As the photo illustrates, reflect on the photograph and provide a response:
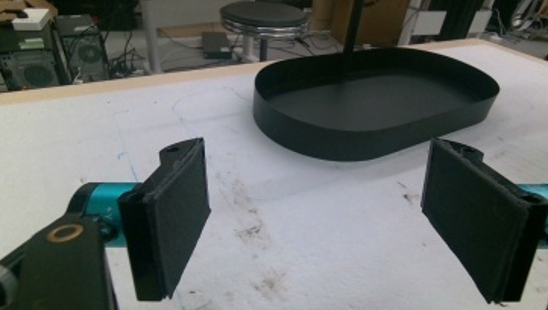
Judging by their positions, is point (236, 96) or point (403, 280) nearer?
point (403, 280)

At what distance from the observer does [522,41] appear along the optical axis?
3047 mm

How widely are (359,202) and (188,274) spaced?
0.124 m

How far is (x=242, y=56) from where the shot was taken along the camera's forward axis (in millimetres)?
2084

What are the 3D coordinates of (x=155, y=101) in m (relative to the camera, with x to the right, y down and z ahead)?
(-0.118, -0.054, 0.334)

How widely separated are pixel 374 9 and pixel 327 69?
2385mm

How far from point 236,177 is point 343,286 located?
0.363 ft

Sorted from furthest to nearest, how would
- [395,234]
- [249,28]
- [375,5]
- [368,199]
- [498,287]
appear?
[375,5] > [249,28] > [368,199] > [395,234] > [498,287]

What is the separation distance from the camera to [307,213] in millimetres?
222

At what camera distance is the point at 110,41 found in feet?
6.905

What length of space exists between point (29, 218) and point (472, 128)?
1.270ft

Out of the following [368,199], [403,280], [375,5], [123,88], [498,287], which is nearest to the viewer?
[498,287]

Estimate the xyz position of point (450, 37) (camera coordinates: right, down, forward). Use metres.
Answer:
(0.763, -0.510, 1.392)

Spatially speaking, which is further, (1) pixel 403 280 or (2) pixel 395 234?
(2) pixel 395 234

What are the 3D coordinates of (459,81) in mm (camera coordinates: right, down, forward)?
(238, -94, 412)

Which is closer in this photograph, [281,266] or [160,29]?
[281,266]

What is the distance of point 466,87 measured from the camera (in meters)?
0.402

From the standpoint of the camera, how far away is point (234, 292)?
0.570 feet

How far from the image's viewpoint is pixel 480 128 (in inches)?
13.32

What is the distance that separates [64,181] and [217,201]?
108 mm

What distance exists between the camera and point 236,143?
28.4 centimetres

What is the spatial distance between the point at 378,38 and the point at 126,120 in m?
2.596

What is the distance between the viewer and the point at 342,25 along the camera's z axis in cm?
267.5
